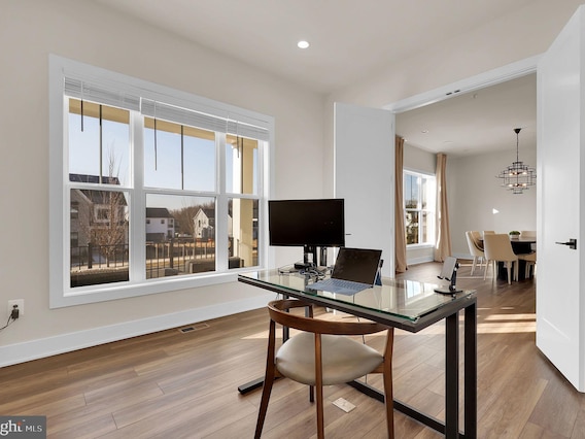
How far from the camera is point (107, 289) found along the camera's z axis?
2.89m

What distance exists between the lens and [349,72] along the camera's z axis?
3.90m

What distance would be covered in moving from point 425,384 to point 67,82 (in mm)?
3628

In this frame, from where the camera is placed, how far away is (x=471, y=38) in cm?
298

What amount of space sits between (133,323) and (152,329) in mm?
197

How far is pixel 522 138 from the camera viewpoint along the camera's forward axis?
6804mm

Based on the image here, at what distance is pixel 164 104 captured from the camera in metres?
3.19

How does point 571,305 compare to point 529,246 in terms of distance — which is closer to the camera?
point 571,305

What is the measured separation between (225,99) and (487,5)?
2.69 m

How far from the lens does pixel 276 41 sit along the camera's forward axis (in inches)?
129

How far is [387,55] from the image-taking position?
3478mm

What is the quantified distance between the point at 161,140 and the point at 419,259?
701 centimetres

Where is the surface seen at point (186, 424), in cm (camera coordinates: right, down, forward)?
(-57, 111, 171)

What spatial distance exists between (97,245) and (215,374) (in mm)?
1653

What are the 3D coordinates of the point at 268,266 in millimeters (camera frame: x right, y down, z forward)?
(-306, 603, 4014)

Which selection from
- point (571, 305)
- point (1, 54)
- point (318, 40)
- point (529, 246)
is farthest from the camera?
point (529, 246)

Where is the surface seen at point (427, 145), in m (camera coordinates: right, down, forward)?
(3.42, -1.85, 7.68)

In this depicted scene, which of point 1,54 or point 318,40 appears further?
point 318,40

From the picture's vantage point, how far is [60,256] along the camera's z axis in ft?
8.60

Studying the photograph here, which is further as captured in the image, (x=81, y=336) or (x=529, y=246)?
(x=529, y=246)

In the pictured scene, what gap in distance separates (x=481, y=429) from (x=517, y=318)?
235cm

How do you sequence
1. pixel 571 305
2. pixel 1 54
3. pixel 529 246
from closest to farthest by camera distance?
pixel 571 305 → pixel 1 54 → pixel 529 246

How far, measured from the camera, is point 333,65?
3731 millimetres
